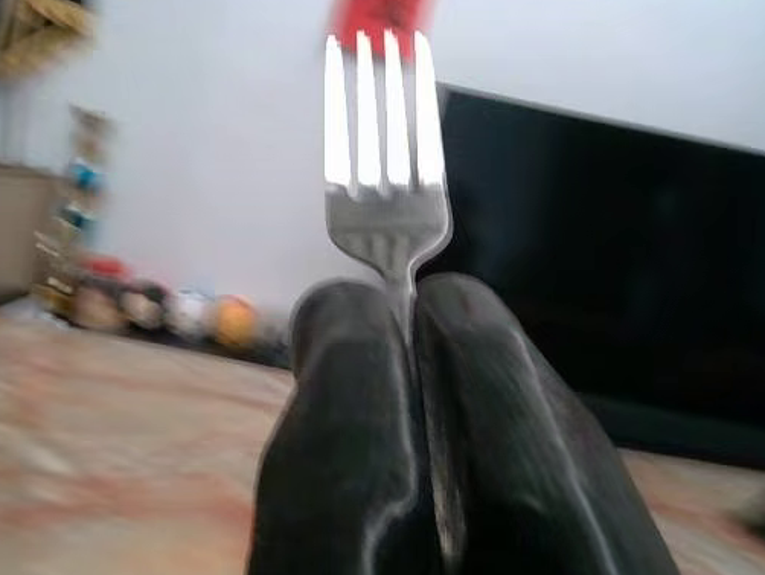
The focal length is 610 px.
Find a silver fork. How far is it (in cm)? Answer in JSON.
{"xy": [389, 215], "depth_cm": 11.6}
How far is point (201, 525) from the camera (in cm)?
41.8
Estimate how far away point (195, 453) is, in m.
0.522
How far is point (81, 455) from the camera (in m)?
0.479
